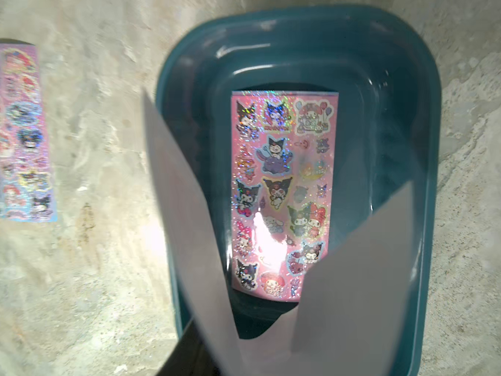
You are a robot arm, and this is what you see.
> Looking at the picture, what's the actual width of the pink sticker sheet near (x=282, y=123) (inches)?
About 3.4 in.
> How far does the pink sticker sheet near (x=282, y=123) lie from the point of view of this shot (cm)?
About 20.4 cm.
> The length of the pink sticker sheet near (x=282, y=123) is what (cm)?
About 17.6 cm.
